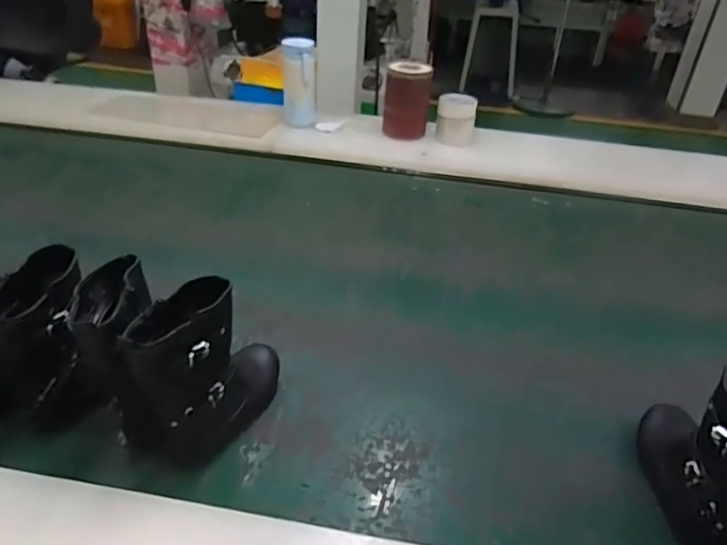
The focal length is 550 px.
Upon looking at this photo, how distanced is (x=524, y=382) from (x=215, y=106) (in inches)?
41.42

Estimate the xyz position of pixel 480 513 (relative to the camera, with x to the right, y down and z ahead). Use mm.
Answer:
(116, 237, 544)

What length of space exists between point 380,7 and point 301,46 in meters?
1.044

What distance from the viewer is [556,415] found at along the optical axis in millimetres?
671

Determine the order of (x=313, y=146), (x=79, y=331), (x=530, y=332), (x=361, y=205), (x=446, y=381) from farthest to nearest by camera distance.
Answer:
(x=313, y=146), (x=361, y=205), (x=530, y=332), (x=446, y=381), (x=79, y=331)

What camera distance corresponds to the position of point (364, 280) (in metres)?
0.885

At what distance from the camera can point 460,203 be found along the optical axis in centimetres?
112.0

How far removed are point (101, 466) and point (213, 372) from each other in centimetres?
16.5

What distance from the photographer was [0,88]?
138.7 cm

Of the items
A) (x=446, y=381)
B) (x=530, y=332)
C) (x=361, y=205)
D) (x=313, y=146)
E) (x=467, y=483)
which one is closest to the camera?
(x=467, y=483)

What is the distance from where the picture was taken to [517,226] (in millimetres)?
1044

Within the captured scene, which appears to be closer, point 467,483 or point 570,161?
point 467,483

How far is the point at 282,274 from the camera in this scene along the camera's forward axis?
87.4 cm

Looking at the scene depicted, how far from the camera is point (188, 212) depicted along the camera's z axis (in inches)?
40.84

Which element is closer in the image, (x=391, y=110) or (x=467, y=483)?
(x=467, y=483)

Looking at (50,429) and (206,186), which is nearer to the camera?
(50,429)

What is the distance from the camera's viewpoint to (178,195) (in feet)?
3.614

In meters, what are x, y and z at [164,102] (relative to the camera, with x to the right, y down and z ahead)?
(-0.496, -0.425, 1.378)

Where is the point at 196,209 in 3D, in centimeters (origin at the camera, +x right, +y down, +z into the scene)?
(-31.8, -11.9, 104.8)

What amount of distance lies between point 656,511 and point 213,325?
479mm

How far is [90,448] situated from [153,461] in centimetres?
7.6

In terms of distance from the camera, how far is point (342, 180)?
114.1cm

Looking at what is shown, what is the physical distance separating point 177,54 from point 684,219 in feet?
4.322
